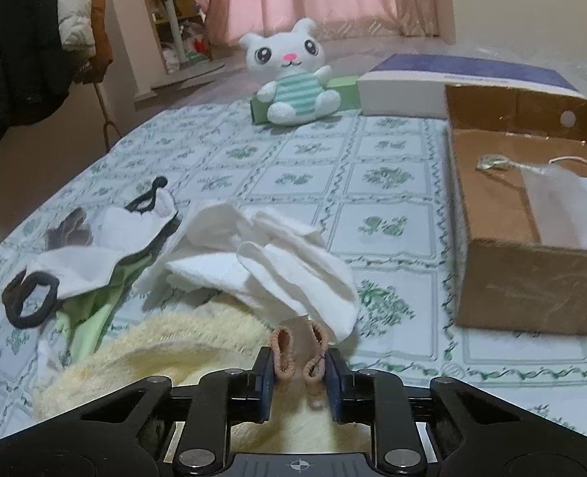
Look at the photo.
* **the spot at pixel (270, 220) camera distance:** 22 cm.
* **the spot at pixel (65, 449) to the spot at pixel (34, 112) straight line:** 108 cm.
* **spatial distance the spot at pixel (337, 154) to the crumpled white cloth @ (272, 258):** 24 cm.
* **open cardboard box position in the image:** (559, 286)
